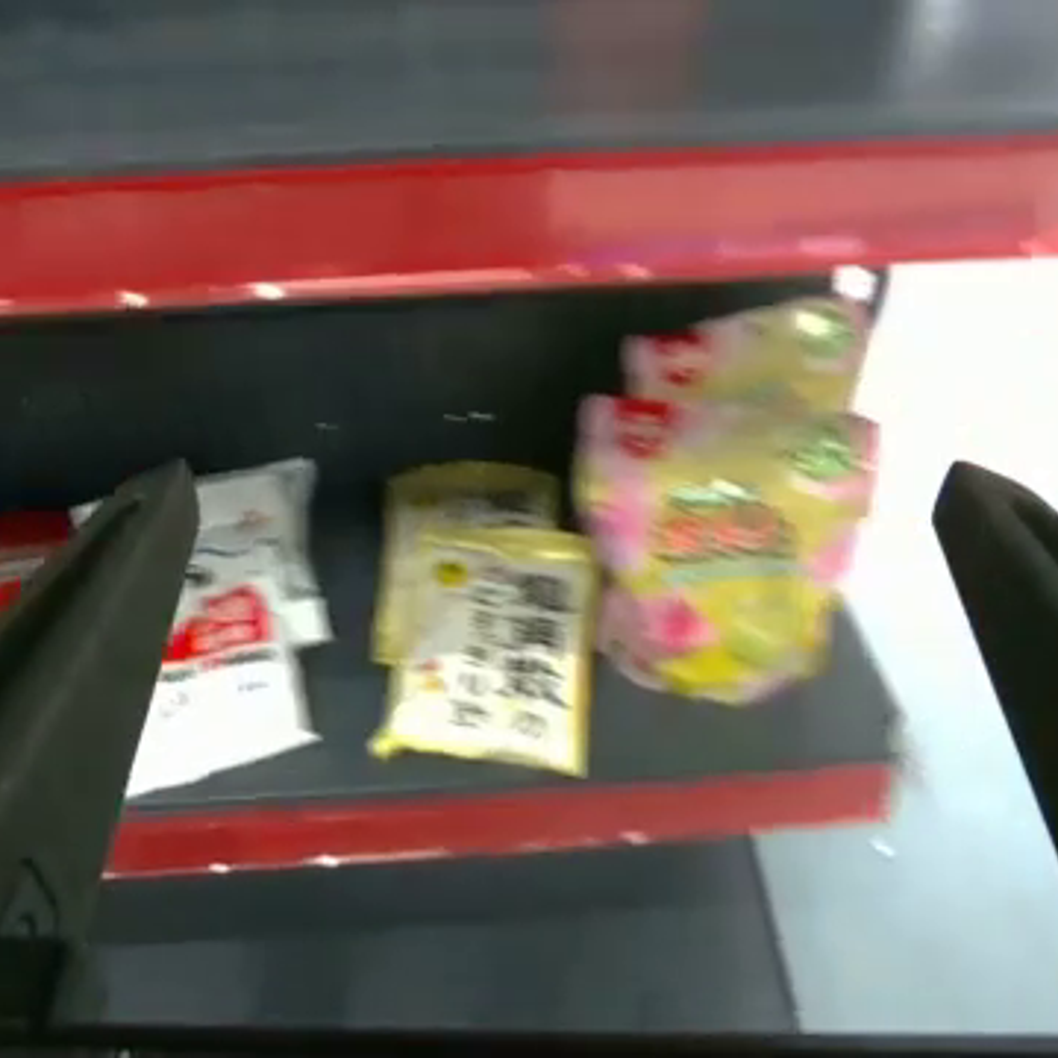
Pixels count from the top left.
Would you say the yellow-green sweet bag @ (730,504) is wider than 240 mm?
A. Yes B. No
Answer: B
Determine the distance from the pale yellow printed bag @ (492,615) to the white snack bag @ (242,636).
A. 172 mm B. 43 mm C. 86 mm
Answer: A
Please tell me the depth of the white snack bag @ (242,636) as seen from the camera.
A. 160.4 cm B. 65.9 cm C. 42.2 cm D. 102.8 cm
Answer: B
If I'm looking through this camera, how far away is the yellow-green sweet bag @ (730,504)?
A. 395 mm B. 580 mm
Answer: B
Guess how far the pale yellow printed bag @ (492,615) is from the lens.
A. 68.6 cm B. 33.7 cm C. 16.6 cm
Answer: A
